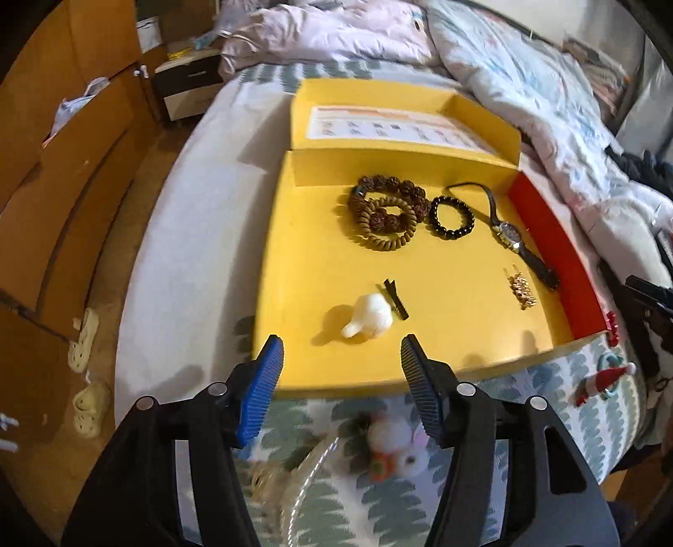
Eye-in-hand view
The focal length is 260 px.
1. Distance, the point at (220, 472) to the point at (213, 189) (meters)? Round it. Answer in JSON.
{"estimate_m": 0.33}
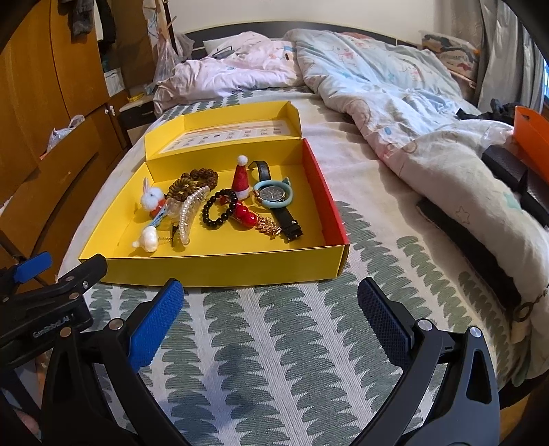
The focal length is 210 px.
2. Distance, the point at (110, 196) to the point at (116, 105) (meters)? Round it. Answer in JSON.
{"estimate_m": 1.43}
